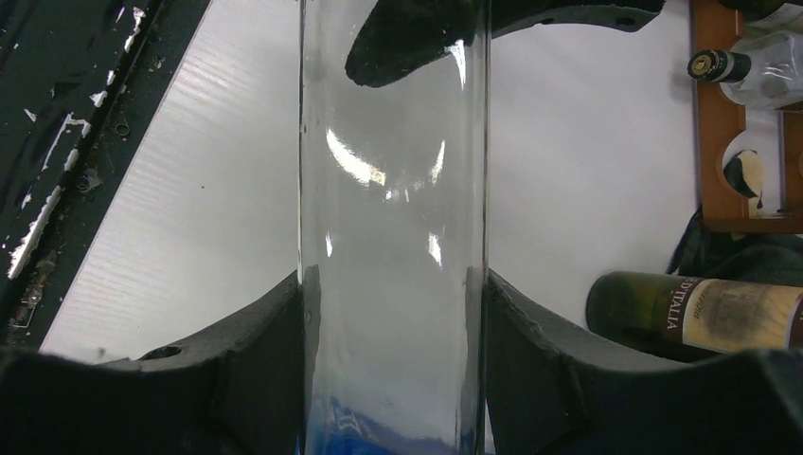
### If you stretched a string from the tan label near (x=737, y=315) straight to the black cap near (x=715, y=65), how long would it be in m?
0.26

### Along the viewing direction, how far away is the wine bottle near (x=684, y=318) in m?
0.30

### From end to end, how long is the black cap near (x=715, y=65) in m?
0.06

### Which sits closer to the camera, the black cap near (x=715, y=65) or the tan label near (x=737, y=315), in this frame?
tan label

